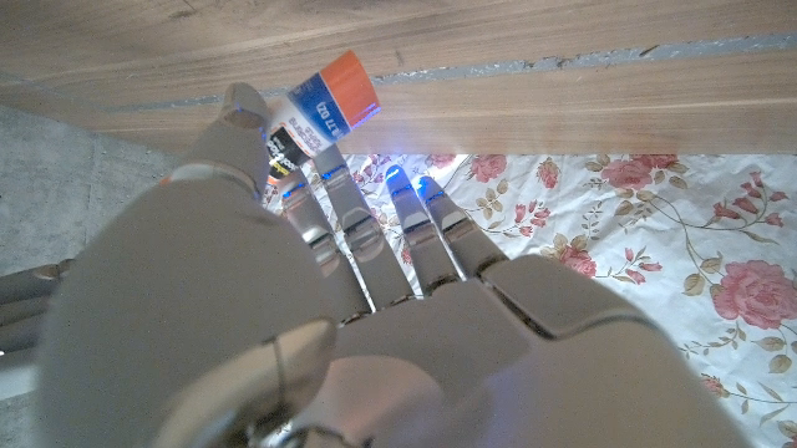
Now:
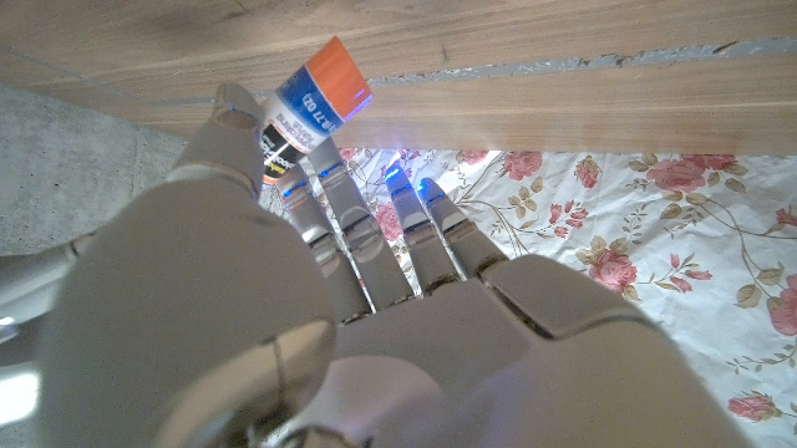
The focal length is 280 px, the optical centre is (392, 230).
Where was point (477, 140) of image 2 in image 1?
[445, 143]
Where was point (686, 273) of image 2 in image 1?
[640, 265]
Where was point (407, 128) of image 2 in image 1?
[375, 133]
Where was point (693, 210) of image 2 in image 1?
[642, 207]
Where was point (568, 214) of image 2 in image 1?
[532, 214]
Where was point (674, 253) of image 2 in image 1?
[628, 247]
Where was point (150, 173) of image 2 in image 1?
[109, 183]
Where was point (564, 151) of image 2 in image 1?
[527, 153]
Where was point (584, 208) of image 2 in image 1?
[546, 207]
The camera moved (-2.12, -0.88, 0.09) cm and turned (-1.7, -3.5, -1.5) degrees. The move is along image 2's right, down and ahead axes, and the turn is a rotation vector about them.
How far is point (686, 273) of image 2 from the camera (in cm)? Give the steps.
Match in image 1: (640, 265)
Lens distortion: small
With the camera's turn undone = (640, 265) rotated by (1.7, 3.5, 1.5) degrees = (670, 265)
Parallax in x = 670 - 686 = -16 px
Pixels from centre = 670 - 392 = 278 px
Depth = (focal length * move right - pixels from centre * move ahead) / parallax = (280 * (-2.12) - 278 * 0.09) / (-16) = (-593.6 - 25.02) / (-16) = -618.62 / (-16) = 38.7 cm
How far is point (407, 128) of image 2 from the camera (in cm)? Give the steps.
Match in image 1: (375, 133)
Lens distortion: small, but non-square pixels can throw off triangulation
Depth by eye: about 44.8 cm
